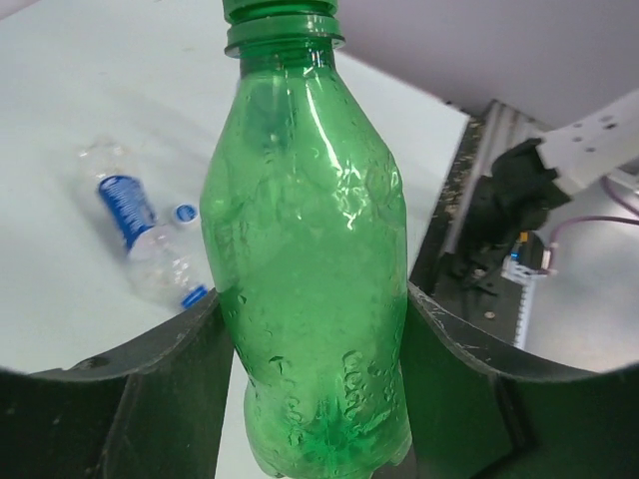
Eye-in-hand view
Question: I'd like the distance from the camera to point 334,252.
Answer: 10.0 cm

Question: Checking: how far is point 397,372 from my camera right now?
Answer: 13.2 cm

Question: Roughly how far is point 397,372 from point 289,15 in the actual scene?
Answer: 11.2 cm

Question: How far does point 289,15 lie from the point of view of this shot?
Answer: 9.4 cm

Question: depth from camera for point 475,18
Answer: 63.9 cm

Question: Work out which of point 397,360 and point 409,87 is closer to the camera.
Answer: point 397,360

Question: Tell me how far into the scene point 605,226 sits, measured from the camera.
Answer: 62.6 cm

